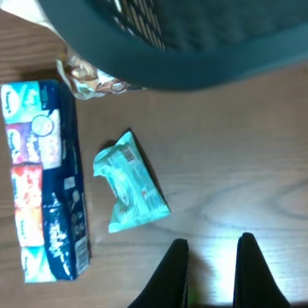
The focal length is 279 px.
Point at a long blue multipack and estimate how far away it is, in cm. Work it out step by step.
Pixel: (44, 185)
Opposite edges: (35, 81), (57, 279)
Apparent size = √((57 − 35)² + (279 − 81)²) = 199 px
Real size ≈ 25.8 cm
Depth = focal length × real size / apparent size = 279 × 25.8 / 199 = 36.2 cm
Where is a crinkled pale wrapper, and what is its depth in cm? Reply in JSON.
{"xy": [86, 77], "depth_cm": 36.1}
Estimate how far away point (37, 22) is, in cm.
36.7
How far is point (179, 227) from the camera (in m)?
0.414
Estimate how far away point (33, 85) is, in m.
0.347
